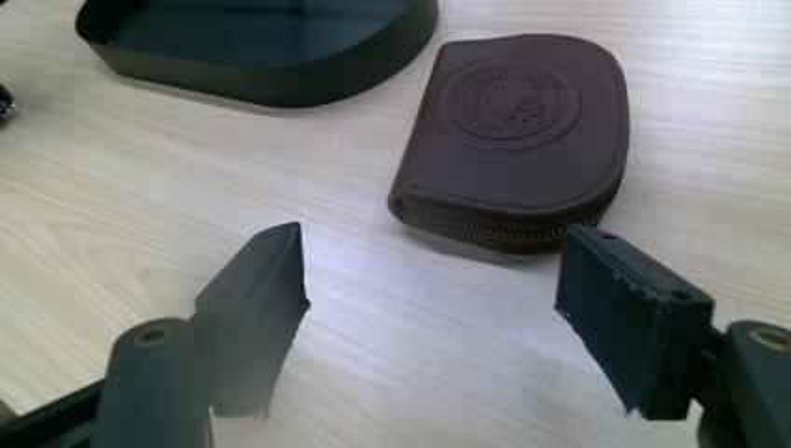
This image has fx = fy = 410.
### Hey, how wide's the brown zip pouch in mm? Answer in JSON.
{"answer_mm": 86}

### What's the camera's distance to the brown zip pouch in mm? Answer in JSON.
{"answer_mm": 149}

